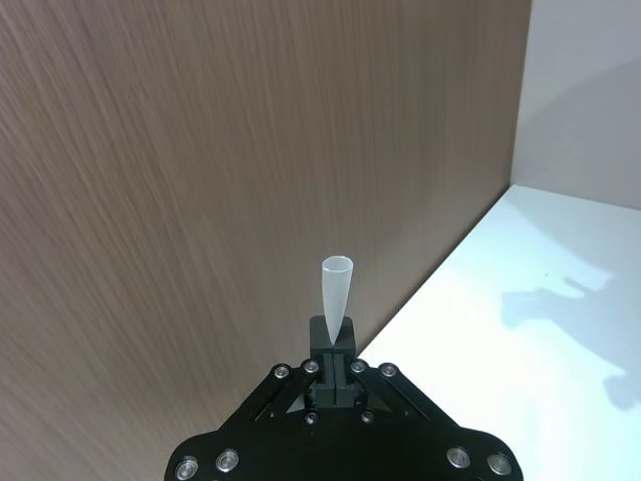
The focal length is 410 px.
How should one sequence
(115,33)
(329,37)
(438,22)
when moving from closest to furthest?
(115,33) → (329,37) → (438,22)

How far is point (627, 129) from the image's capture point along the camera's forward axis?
56.7 centimetres

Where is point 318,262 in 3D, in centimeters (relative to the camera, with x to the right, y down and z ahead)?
(-0.1, 1.9, 36.2)

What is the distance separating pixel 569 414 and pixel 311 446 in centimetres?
35.5

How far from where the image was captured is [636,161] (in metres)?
0.584

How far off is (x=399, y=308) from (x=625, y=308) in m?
0.255

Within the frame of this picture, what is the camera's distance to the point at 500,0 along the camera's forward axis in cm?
46.9

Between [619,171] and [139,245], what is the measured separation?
0.664 m

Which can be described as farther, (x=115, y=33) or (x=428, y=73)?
(x=428, y=73)

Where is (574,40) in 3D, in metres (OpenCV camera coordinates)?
(0.336, -0.265, 0.543)

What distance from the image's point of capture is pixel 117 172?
207 mm

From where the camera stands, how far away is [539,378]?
41.3 centimetres

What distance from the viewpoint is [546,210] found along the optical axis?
642 millimetres

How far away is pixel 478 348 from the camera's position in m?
0.452

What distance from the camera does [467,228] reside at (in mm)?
616

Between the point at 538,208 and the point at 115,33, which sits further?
the point at 538,208

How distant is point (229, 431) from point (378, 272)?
0.330 metres

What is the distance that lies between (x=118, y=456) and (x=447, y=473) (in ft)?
0.756

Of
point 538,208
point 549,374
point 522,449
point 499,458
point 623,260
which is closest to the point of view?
point 499,458

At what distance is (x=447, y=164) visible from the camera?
495 millimetres

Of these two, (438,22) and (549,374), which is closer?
(438,22)

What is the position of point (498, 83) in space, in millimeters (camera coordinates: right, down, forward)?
(230, -204, 533)

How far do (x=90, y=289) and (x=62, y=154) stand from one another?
0.236 ft
